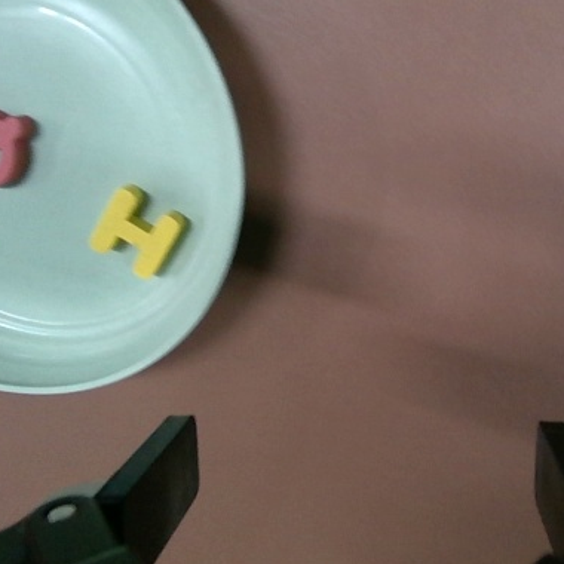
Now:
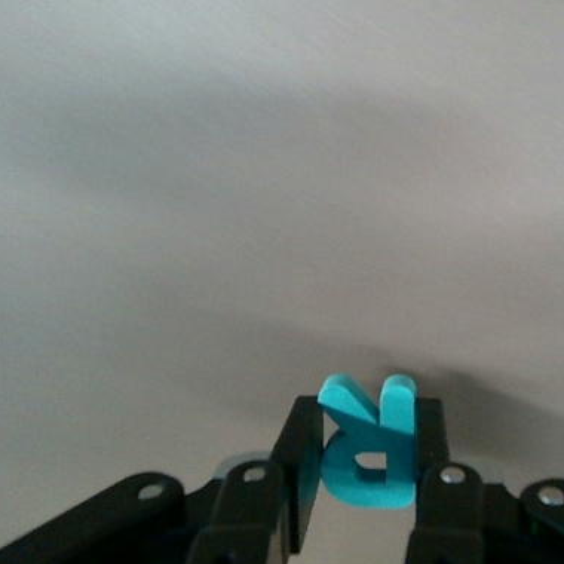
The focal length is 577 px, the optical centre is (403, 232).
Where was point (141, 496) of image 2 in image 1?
on the gripper
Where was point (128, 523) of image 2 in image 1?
on the gripper
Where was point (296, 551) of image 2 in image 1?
on the gripper
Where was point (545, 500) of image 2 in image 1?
on the gripper
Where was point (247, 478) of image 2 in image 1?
on the gripper
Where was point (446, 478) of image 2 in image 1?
on the gripper
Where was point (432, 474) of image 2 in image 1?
on the gripper
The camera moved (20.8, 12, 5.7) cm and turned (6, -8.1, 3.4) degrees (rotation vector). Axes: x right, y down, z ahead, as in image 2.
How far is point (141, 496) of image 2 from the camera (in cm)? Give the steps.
In image 1: it moves with the camera, so can't triangulate
Depth ~ 10.7 cm
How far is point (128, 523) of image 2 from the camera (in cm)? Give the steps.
In image 1: it moves with the camera, so can't triangulate
Depth ~ 10.0 cm
